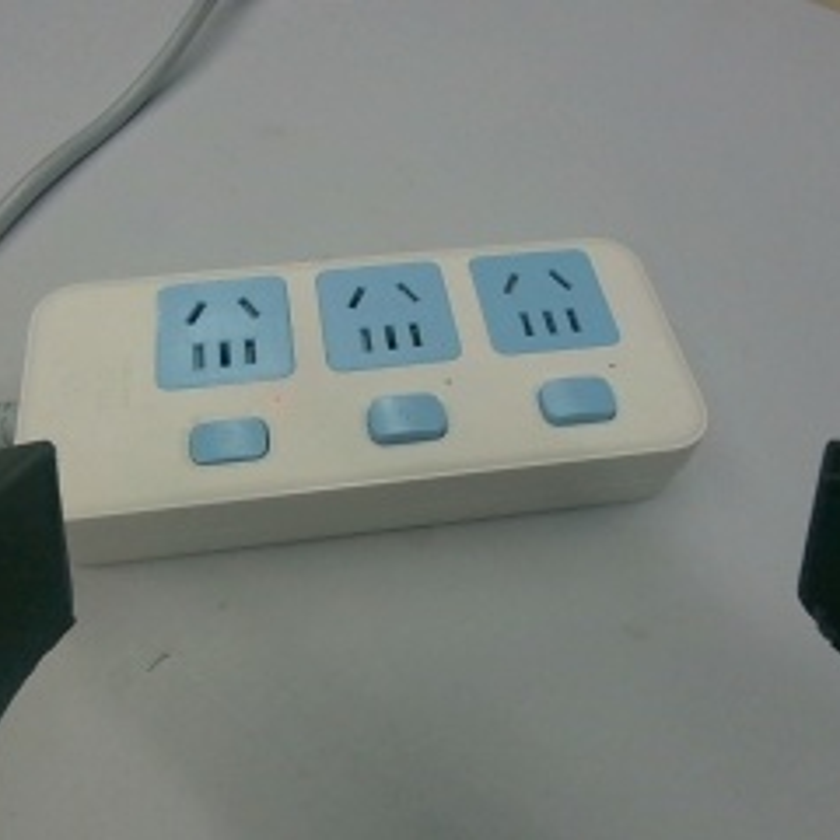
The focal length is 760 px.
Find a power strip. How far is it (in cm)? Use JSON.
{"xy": [302, 400], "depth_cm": 18.4}
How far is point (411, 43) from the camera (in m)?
0.315
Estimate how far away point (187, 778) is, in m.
0.165
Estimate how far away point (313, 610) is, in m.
0.186
